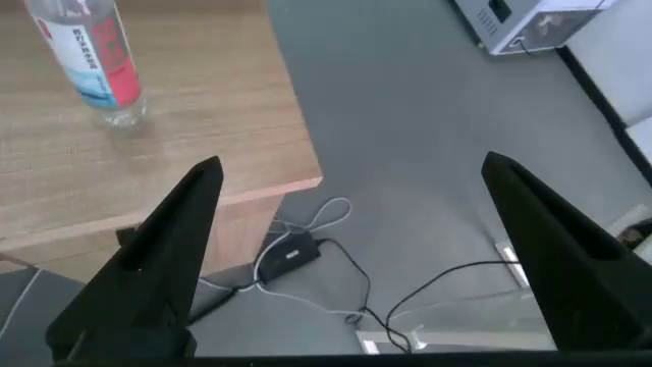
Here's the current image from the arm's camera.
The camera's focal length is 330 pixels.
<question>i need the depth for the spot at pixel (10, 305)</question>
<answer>73.1 cm</answer>
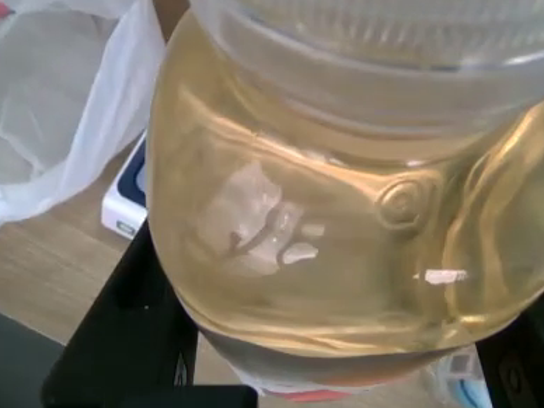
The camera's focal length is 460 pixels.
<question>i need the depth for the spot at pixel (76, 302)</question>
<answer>37.5 cm</answer>
